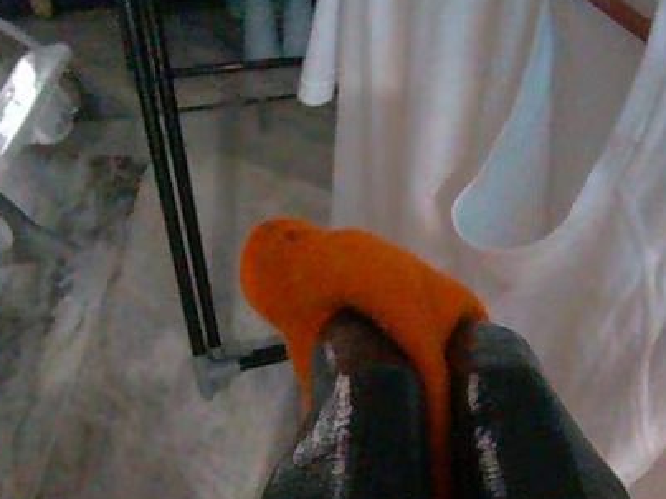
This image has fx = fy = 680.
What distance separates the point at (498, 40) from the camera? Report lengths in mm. About 344 millimetres.
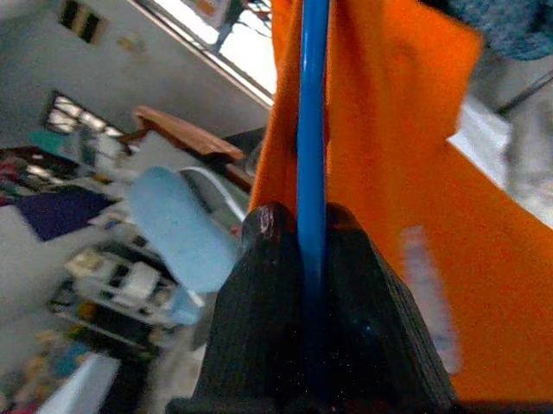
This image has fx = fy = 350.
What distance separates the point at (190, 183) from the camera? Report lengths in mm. About 1025 millimetres.
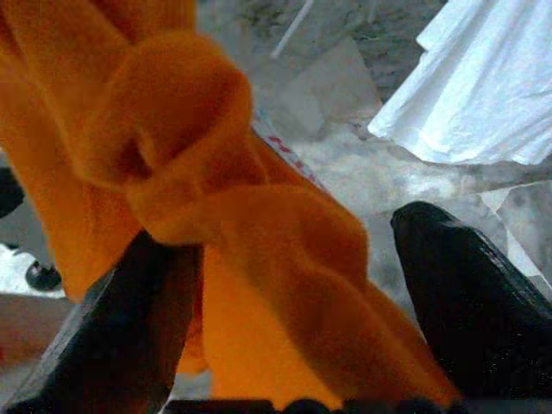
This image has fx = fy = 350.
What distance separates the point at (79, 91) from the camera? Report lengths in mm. About 67 millimetres.
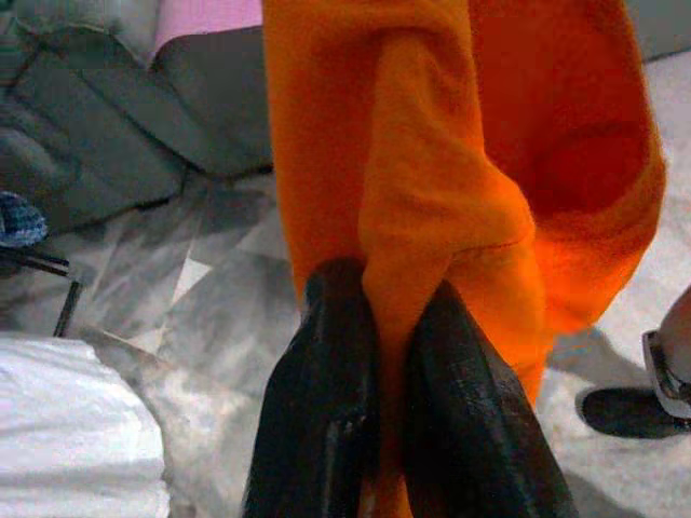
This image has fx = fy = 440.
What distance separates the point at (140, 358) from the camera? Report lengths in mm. About 996 millimetres.
